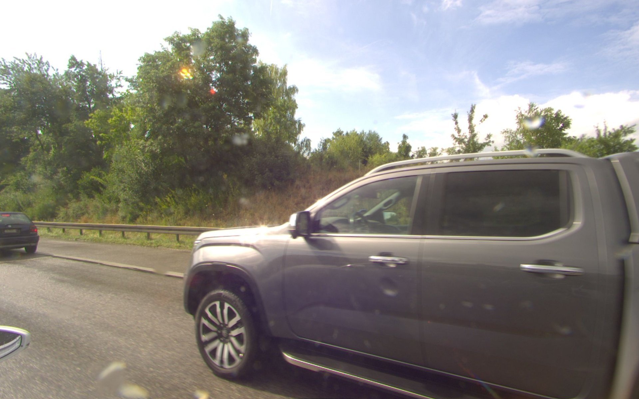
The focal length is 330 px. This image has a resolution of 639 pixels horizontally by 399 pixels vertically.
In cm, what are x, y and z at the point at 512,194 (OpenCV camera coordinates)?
(111, -3, 188)

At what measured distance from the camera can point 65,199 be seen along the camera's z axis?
29.2 meters

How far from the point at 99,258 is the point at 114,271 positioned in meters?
2.70

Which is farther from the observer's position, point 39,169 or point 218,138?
point 39,169

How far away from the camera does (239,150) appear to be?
70.9ft

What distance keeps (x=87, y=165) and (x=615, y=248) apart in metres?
37.5

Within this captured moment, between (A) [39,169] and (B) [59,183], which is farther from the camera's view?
(A) [39,169]

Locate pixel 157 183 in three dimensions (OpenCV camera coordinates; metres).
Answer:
(-10.48, -1.01, 21.23)

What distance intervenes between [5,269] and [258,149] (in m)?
12.5

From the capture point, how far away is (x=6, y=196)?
35383 mm

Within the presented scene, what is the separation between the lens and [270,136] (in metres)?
19.5

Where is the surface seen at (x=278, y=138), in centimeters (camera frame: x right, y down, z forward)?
(-237, -344, 1922)

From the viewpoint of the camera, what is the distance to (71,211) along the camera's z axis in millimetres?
24858

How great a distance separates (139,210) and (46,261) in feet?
38.4

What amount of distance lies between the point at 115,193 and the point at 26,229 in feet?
43.2

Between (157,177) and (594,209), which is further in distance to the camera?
(157,177)

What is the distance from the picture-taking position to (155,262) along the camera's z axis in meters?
8.97

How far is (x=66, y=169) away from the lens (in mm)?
33891

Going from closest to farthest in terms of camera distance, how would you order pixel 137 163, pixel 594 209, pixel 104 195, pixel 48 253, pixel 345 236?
pixel 594 209, pixel 345 236, pixel 48 253, pixel 137 163, pixel 104 195

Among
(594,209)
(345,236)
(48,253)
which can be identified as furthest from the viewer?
(48,253)

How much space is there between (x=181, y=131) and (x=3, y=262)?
37.1ft

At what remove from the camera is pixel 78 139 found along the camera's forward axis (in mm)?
28781

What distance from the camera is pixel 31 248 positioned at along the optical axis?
11.4 meters
